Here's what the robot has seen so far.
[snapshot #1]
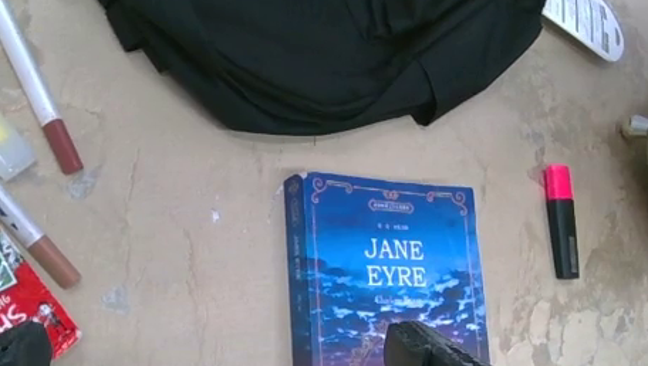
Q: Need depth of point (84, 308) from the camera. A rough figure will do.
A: 13 inches
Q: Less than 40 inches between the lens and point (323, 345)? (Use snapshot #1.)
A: yes
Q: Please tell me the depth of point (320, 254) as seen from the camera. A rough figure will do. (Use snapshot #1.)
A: 16 inches
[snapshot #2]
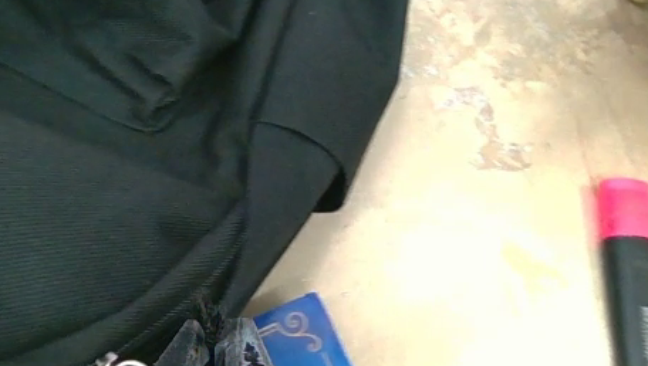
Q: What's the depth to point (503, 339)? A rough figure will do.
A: 11 inches
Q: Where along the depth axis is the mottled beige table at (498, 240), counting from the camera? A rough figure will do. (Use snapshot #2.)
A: 12 inches
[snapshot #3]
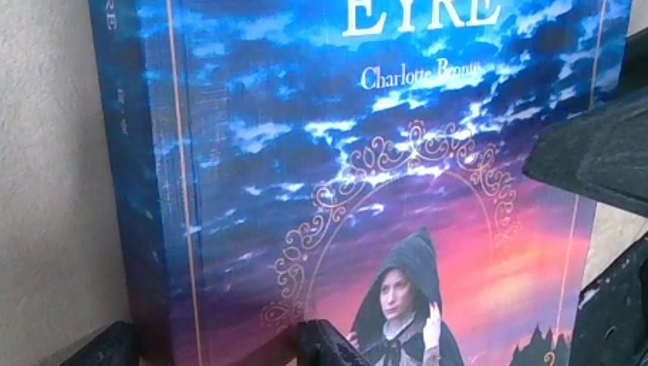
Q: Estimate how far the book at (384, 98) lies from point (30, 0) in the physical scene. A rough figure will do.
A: 3 inches
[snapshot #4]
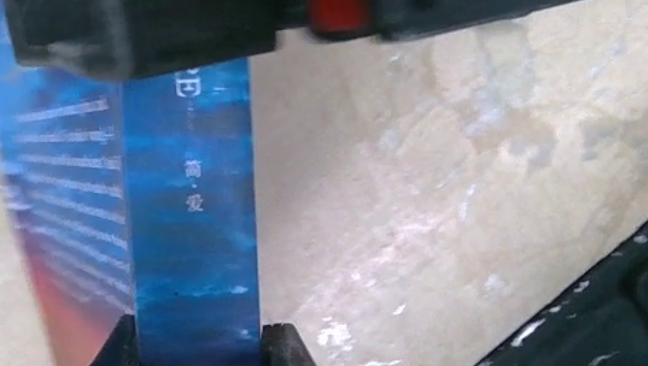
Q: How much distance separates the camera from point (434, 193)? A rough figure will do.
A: 11 inches
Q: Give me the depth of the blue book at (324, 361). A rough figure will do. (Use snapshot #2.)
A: 9 inches
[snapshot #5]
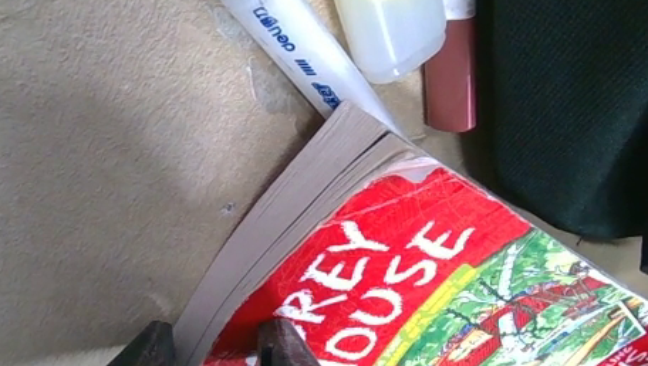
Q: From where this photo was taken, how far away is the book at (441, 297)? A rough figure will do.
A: 7 inches
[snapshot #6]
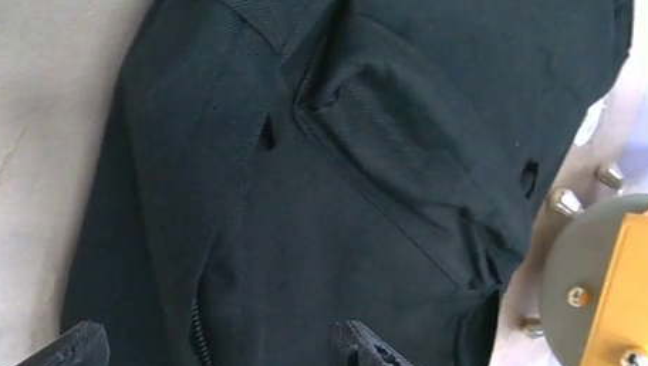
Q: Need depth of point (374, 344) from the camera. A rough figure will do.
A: 5 inches
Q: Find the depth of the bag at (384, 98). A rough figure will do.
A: 10 inches
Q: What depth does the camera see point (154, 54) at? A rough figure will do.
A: 8 inches
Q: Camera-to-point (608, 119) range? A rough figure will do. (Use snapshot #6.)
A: 28 inches
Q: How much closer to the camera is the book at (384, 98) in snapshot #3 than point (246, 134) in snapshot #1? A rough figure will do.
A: 11 inches
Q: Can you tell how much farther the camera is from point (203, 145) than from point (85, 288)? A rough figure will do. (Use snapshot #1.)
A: 3 inches
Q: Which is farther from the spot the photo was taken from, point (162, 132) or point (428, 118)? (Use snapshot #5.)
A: point (428, 118)
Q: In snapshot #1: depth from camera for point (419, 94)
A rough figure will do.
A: 19 inches
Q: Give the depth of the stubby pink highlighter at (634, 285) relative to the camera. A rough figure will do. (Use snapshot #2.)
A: 12 inches
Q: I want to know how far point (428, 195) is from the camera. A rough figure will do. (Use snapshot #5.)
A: 6 inches
